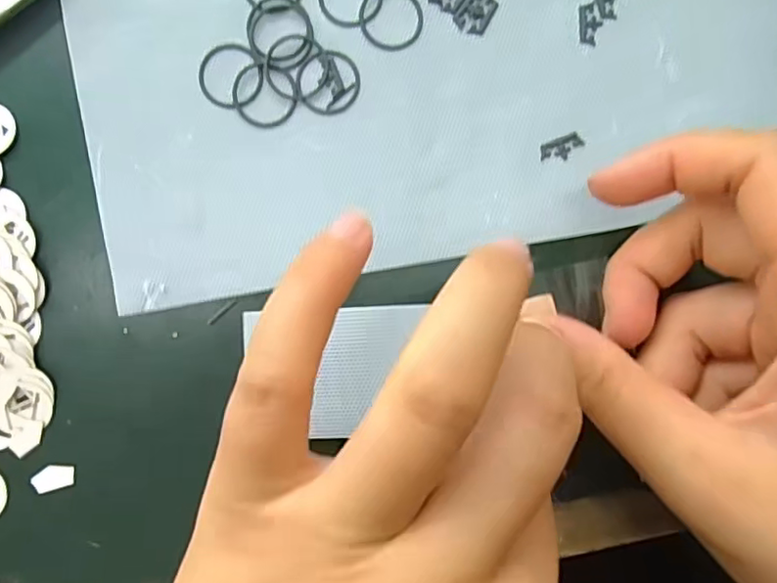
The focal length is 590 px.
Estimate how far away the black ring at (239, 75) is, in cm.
18.7
